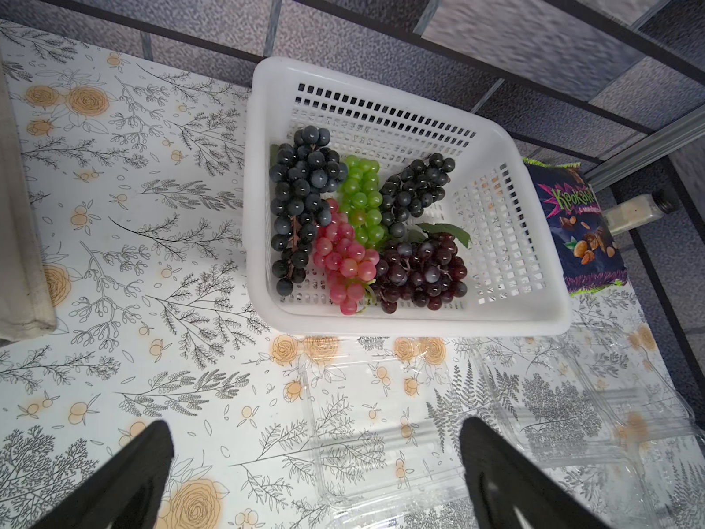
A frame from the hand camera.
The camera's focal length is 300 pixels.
- tip-to-white basket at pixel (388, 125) offset: 9.6 cm right, 6.3 cm up and 34.1 cm forward.
